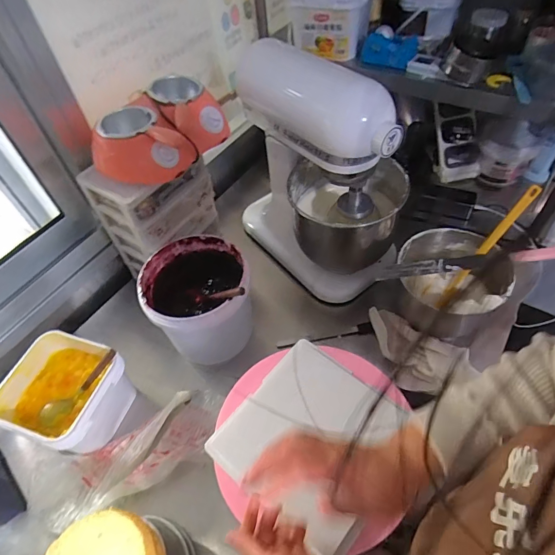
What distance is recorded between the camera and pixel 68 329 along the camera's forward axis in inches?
35.22

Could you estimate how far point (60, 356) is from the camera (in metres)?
0.734

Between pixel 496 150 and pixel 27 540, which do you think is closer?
pixel 27 540

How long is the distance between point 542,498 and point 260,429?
35.6 centimetres

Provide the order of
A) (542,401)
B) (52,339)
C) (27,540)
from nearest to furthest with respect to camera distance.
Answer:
(542,401) < (27,540) < (52,339)

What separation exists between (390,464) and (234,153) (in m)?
0.932

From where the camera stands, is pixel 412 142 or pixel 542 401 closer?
pixel 542 401

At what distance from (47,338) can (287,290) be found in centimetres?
55.5

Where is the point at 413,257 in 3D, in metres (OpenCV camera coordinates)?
(0.294, -0.043, 0.839)

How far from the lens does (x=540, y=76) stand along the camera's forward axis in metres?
0.717

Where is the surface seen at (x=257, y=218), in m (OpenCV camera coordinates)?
(-0.048, -0.144, 0.952)

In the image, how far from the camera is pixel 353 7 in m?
0.797

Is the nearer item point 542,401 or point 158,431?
point 542,401

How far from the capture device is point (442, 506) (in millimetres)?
364

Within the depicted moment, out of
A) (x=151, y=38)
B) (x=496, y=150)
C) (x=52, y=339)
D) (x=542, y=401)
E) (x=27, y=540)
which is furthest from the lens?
(x=496, y=150)

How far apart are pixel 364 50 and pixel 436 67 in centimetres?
15.4

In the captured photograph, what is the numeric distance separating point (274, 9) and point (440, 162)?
609mm

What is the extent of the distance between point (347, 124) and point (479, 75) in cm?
32.3

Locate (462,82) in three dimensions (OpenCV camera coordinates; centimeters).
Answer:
(35.9, -37.7, 75.5)

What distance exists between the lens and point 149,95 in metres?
0.691

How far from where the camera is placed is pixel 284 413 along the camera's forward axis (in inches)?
22.50

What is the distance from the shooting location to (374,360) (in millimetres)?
857

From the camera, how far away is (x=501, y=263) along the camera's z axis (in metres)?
0.732
